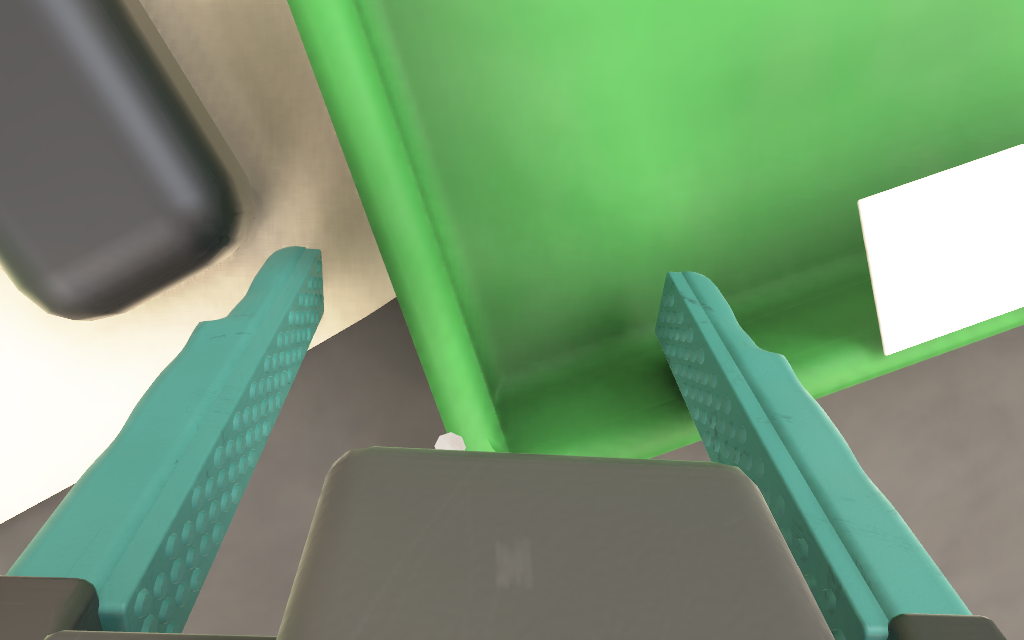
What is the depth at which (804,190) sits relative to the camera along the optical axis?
18.9 centimetres

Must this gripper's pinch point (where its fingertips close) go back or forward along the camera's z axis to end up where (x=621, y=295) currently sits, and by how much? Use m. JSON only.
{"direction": "forward", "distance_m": 0.020}

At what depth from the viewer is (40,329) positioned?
0.567 feet

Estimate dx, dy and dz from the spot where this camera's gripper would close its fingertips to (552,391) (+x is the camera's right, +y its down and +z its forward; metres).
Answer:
(0.015, 0.025, 0.013)

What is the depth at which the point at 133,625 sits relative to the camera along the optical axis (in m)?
0.08

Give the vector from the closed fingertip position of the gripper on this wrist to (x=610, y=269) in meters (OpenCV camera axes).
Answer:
(0.030, -0.007, 0.018)

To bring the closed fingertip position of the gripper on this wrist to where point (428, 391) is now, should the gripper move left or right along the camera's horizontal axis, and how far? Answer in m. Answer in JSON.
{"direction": "left", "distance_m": 0.019}

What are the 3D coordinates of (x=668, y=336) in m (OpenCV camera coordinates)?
(0.036, 0.004, 0.160)

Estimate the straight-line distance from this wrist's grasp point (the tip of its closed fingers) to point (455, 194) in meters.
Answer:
0.03

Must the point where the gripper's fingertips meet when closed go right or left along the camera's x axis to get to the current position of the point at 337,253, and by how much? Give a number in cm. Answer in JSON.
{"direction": "left", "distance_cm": 4.0}

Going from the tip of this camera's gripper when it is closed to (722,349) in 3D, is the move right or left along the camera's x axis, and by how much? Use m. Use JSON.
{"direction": "right", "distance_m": 0.045}

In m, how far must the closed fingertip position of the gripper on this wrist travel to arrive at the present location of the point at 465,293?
0.01

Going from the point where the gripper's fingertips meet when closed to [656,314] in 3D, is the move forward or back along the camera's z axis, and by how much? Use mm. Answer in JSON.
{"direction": "forward", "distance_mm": 23}

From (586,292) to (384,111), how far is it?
0.255 ft

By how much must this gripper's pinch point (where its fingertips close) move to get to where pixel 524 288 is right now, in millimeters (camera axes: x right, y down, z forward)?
(8, -1, 16)

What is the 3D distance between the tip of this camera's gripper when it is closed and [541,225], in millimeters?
25

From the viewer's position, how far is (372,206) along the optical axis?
0.441 feet

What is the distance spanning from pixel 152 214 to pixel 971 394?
0.766 feet

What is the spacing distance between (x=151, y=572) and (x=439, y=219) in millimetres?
113

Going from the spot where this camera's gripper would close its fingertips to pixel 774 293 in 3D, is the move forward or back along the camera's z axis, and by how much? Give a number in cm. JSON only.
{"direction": "forward", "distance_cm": 2.5}
